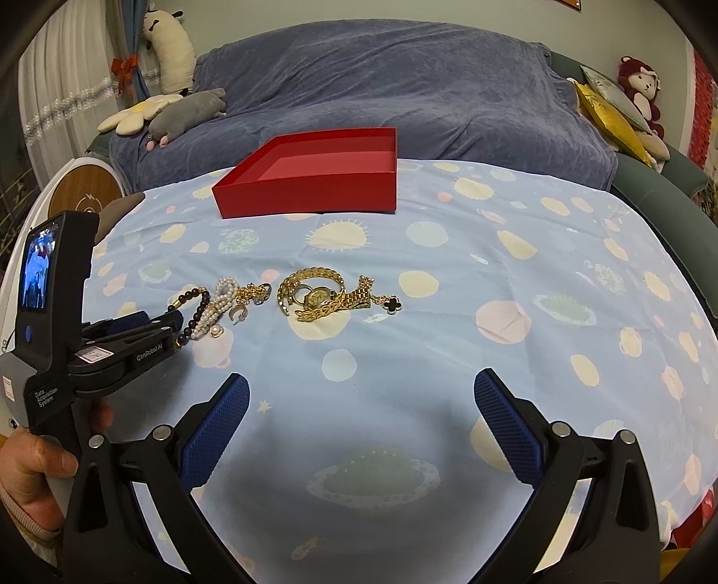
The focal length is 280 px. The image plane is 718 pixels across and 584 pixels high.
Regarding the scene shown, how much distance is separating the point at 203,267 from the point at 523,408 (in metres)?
0.306

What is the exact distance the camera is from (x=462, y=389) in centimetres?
16.6

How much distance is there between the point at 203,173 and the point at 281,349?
101.0 centimetres

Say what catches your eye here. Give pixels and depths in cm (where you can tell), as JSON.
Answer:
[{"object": "gold watch", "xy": [319, 294], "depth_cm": 23.2}, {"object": "blue cover", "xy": [404, 90], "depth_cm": 95.1}, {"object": "bead bracelet", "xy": [198, 299]}]

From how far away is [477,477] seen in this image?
0.124 meters

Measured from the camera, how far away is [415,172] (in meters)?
0.405

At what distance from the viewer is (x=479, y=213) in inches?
12.27

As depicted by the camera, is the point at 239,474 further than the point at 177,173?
No

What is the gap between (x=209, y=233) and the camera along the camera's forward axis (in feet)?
1.052

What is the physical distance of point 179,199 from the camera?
0.416m

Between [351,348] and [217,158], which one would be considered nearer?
[351,348]

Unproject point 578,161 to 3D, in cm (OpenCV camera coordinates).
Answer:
(81.9, -48.5, 70.1)

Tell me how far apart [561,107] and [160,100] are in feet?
6.504

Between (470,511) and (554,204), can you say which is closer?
(470,511)

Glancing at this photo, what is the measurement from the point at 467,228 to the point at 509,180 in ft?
0.654

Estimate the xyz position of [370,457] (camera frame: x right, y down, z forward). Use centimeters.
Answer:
(0.6, 9.6, 14.0)

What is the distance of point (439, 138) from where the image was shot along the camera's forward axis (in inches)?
30.01

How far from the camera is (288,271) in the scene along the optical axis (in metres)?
0.255
